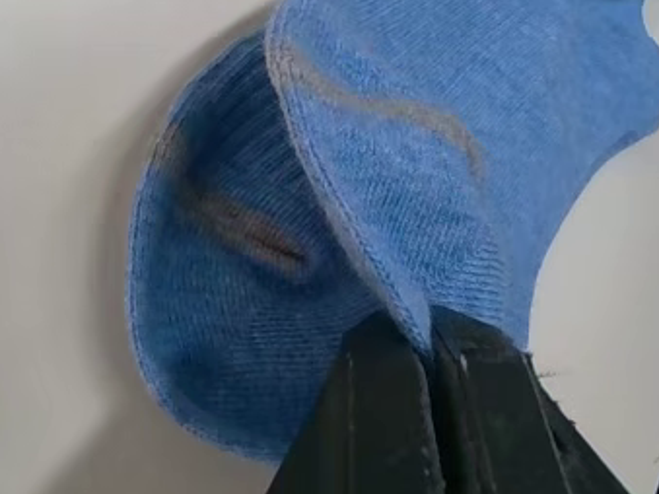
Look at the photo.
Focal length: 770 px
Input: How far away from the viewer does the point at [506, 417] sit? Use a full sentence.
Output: The point at [506, 417] is at a depth of 6.9 cm.
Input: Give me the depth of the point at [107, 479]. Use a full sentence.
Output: The camera is separated from the point at [107, 479] by 10.7 cm.
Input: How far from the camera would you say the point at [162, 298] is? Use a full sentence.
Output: Measured from the camera, the point at [162, 298] is 11.2 cm away.
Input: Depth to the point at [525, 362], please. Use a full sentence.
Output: The photo places the point at [525, 362] at a depth of 7.7 cm.
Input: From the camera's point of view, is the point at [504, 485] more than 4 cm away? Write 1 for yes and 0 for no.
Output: 1
